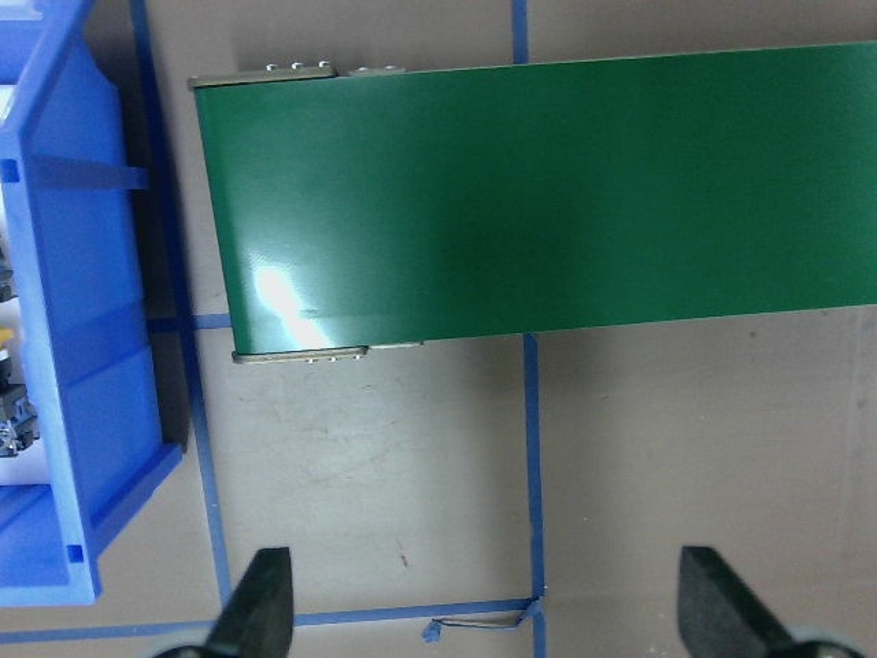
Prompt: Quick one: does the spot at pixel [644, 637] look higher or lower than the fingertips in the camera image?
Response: Lower.

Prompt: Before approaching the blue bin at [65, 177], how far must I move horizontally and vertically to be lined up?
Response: Left: 20.5 centimeters, up: 11.6 centimeters.

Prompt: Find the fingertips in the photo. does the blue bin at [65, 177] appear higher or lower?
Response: Higher.

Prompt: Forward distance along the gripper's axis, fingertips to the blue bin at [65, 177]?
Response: 17.3 centimeters.

